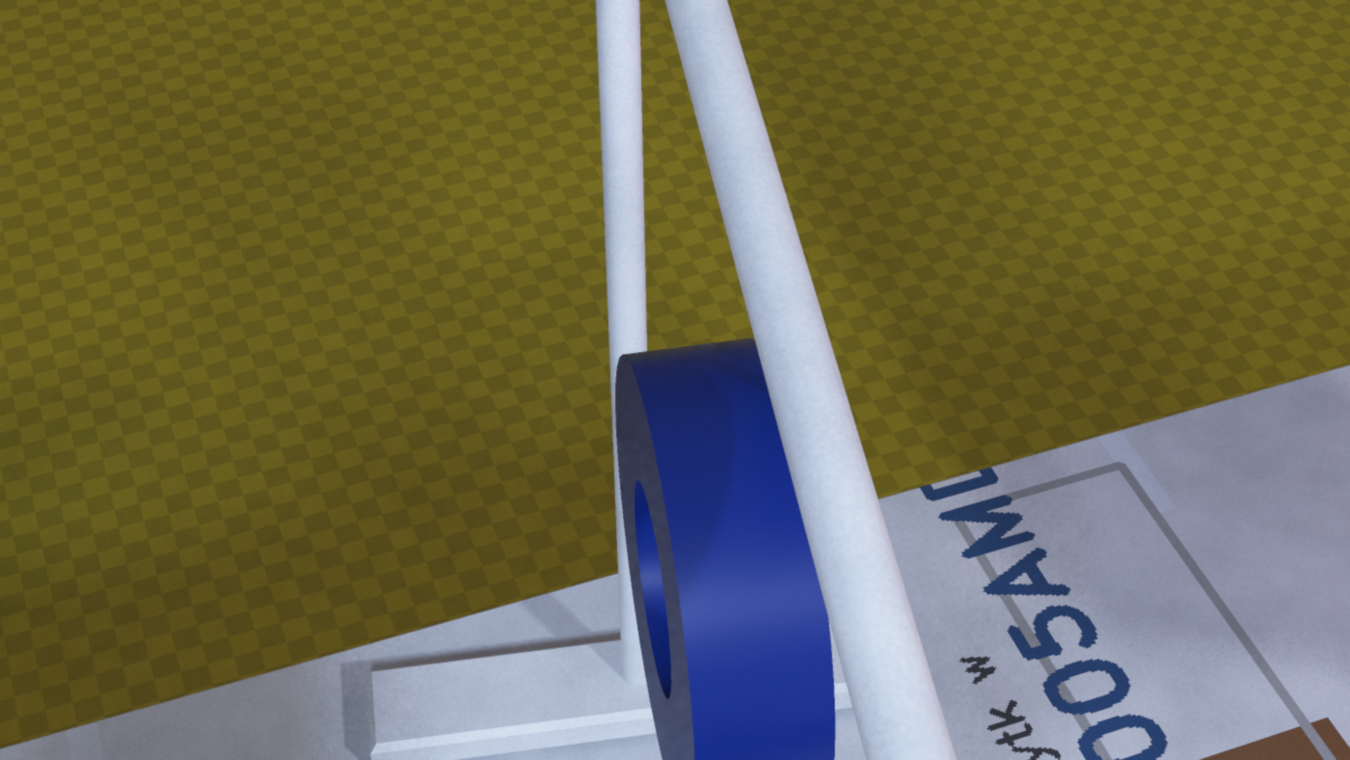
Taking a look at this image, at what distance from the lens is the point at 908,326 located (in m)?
1.811

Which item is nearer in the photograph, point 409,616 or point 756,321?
point 756,321

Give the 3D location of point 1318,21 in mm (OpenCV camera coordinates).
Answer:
(662, -369, 2132)

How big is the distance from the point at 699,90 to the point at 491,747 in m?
0.341

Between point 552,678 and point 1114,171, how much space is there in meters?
1.451

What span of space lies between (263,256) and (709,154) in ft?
5.363

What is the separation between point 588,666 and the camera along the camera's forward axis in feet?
2.020

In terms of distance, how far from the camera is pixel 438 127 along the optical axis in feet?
6.611

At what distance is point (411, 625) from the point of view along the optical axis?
1.578 meters

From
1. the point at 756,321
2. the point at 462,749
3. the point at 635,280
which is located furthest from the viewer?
the point at 462,749

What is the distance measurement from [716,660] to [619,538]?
301 mm

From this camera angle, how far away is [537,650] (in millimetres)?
621

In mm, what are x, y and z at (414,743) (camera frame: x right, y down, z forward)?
(-75, 105, 598)

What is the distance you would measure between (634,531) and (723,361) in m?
0.040

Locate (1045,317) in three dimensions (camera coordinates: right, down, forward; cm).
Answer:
(32.5, -5.5, 181.8)

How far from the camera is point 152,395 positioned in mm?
1756

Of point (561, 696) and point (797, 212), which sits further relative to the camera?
point (797, 212)

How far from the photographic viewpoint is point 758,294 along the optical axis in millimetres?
270

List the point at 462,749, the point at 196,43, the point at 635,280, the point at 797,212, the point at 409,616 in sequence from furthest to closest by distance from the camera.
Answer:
1. the point at 196,43
2. the point at 797,212
3. the point at 409,616
4. the point at 462,749
5. the point at 635,280

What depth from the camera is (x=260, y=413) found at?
1.740 metres

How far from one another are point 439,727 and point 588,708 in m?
0.044

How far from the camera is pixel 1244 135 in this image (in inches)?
78.68

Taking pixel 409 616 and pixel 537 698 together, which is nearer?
pixel 537 698
